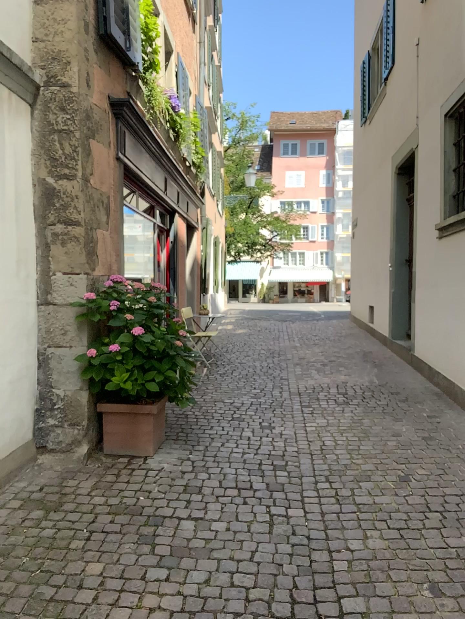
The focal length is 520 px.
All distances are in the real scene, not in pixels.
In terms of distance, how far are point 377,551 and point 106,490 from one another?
5.39 feet

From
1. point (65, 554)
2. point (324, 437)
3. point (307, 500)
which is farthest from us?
point (324, 437)

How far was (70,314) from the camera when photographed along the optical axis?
3.65 metres

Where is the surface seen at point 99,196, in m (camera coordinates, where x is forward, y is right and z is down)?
(3.92, -1.01, -0.84)

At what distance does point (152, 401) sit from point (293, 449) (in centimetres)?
114

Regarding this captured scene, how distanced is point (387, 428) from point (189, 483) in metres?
1.92

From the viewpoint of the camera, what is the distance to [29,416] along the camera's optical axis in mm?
3600

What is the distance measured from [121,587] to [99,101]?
326 cm

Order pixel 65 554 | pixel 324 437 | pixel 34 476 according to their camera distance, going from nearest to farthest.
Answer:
pixel 65 554
pixel 34 476
pixel 324 437

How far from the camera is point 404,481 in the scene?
11.2 feet

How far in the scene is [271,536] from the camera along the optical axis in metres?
2.76

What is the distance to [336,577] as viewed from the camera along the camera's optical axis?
94.8 inches

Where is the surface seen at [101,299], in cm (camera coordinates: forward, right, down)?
(371, -94, -6)

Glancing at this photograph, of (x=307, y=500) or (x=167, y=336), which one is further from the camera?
(x=167, y=336)

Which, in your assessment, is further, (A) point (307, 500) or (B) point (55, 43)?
(B) point (55, 43)

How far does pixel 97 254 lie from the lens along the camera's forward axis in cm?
386

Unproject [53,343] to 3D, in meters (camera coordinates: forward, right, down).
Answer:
(3.65, -1.26, 0.25)

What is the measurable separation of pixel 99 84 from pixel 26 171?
0.99 meters

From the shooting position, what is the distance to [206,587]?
2.33 meters

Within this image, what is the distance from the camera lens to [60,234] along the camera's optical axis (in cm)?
360

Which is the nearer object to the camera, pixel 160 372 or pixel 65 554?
pixel 65 554

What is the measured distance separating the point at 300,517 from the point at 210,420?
5.96 feet

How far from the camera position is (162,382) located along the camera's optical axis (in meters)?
3.96
